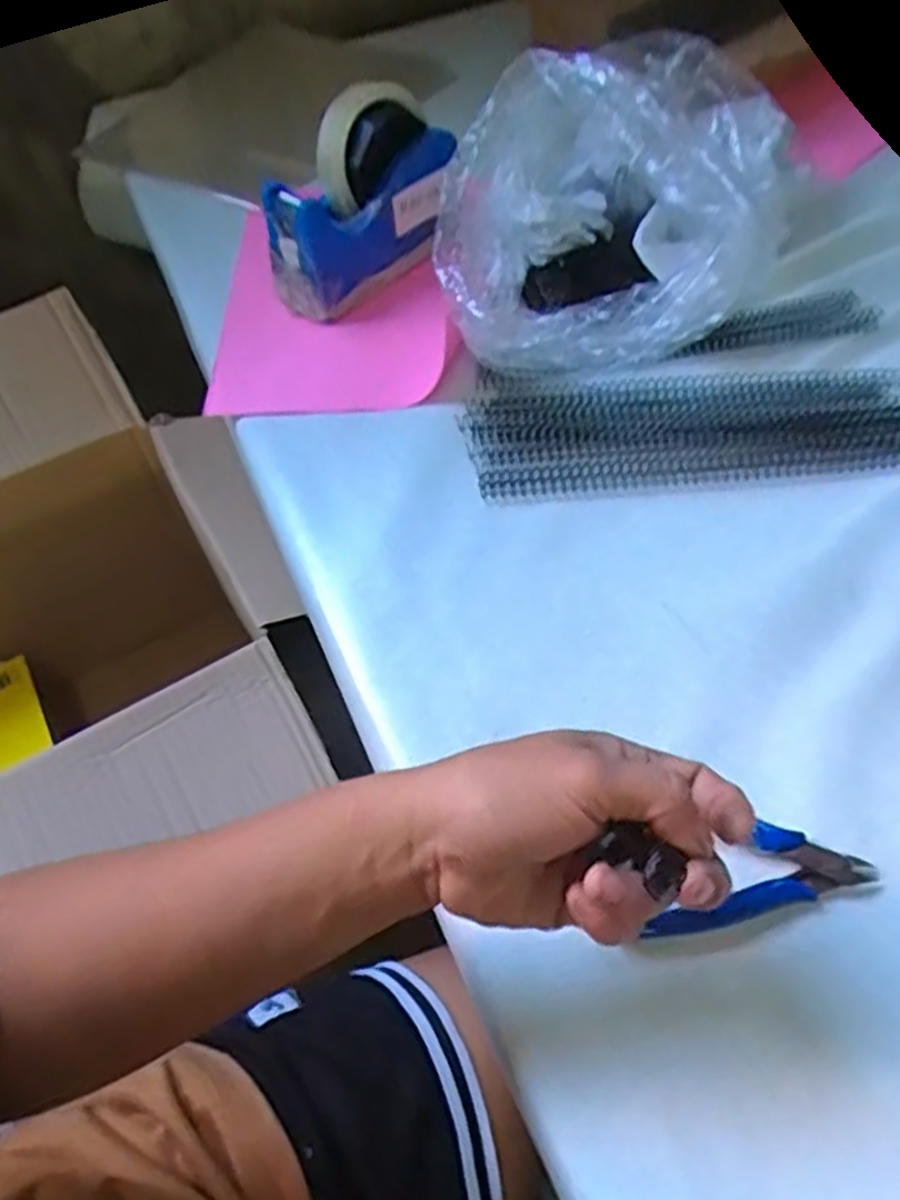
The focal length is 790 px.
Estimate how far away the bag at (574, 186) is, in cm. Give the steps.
Edges: (440, 198), (790, 198)
Actual span: about 23.3 cm
Span in the image = 790 - 440 = 350 px
Depth = focal length * actual span / span in the image = 790 * 23.3 / 350 = 52.6 cm
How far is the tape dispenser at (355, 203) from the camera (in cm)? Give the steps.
Edges: (424, 116), (281, 303)
Actual span: about 17.3 cm
Span in the image = sqrt((424 - 281)^2 + (303 - 116)^2) = 235 px
Depth = focal length * actual span / span in the image = 790 * 17.3 / 235 = 58.2 cm
